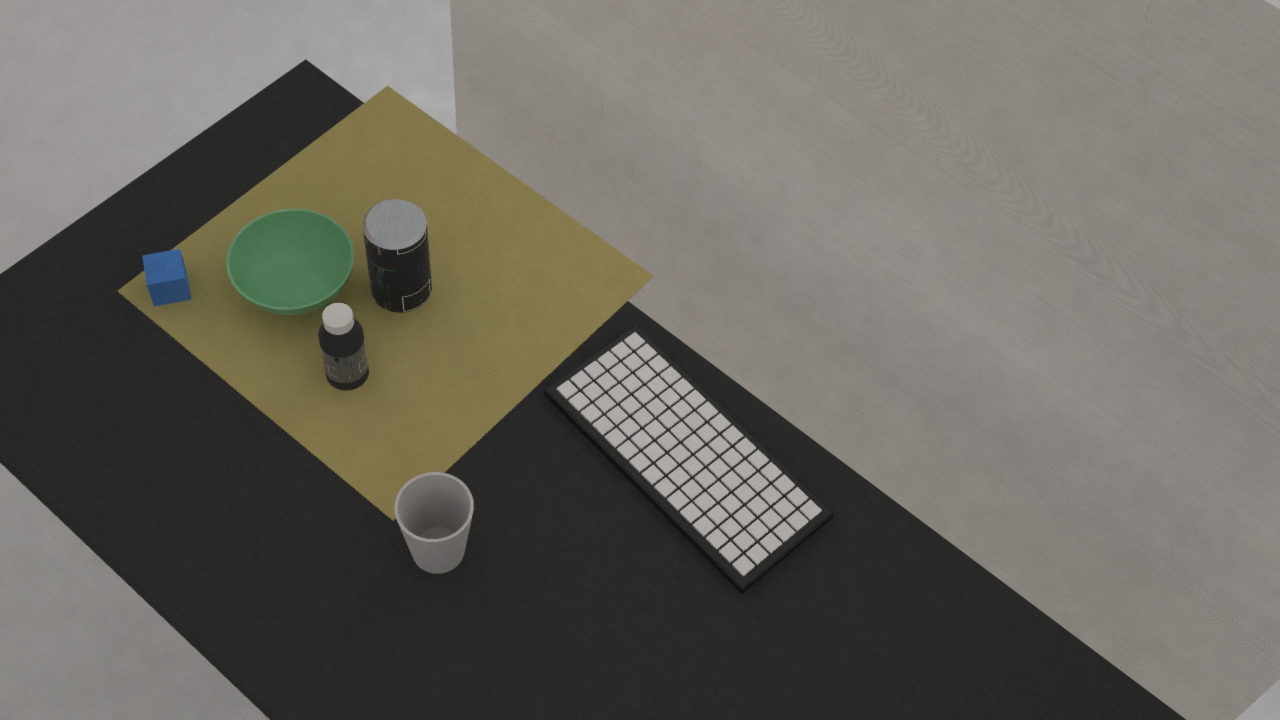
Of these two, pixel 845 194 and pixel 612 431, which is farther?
pixel 845 194

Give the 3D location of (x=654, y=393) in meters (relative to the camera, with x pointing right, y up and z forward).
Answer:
(0.015, -0.035, 1.656)

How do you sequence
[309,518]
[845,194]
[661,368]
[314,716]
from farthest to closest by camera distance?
[845,194]
[661,368]
[309,518]
[314,716]

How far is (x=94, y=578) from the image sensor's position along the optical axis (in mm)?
2385

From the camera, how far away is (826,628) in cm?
153.8

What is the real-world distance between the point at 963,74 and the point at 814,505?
1.481 ft

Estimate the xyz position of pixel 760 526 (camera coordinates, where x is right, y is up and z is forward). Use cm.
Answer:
(12.1, -16.7, 157.5)

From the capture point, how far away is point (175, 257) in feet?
5.505

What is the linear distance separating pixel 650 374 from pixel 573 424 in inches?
3.88

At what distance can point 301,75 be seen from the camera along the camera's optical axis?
1884 mm

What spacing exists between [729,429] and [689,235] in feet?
1.584

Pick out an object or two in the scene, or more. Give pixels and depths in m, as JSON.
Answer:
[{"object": "cube", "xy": [166, 277], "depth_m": 1.663}, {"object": "can", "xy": [397, 255], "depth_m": 1.614}]

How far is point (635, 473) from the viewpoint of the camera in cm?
160.2

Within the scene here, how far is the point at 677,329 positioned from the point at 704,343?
0.050 meters

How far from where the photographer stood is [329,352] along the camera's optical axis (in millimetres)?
1591

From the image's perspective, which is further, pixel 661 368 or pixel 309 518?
pixel 661 368

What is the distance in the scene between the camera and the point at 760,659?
59.69 inches

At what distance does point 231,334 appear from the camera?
5.501 ft
